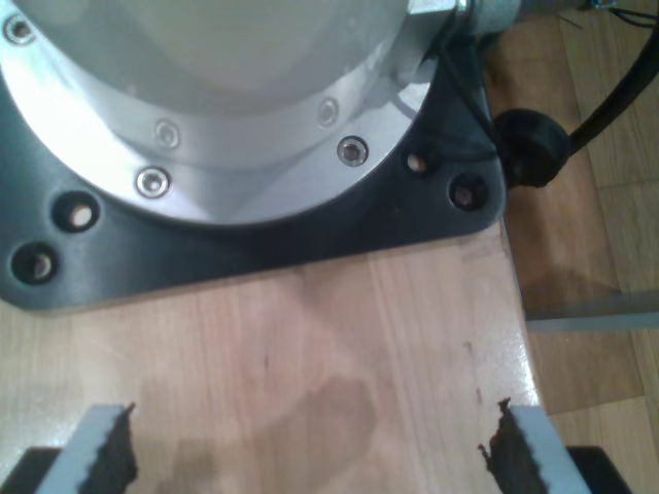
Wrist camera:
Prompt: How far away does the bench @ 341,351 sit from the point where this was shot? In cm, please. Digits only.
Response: 18

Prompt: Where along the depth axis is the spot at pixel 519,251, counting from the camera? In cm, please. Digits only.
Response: 99

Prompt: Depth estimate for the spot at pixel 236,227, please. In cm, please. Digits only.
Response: 16

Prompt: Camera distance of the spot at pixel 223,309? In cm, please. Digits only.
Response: 18

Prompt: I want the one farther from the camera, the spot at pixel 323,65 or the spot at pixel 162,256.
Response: spot at pixel 162,256

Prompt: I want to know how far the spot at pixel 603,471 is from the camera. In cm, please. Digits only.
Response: 11

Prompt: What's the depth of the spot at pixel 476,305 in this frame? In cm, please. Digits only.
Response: 19

